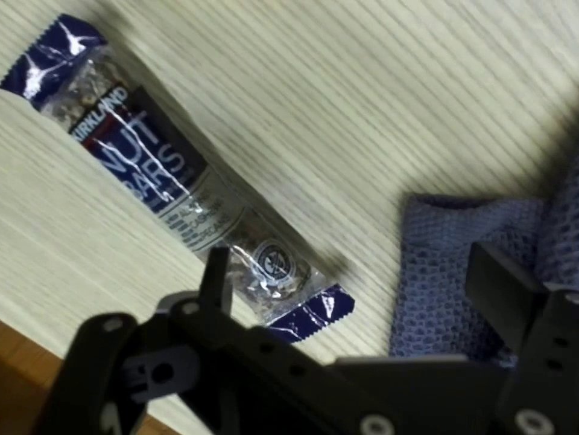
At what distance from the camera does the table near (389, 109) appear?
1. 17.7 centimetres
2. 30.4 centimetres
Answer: 1
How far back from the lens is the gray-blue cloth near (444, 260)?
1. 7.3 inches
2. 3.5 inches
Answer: 1
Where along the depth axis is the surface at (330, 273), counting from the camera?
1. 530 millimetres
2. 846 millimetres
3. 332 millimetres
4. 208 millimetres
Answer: 4
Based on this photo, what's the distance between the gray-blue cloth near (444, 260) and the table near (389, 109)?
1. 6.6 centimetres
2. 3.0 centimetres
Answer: 1
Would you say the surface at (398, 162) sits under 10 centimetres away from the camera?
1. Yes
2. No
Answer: 2
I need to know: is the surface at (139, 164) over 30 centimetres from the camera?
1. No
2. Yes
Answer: 1
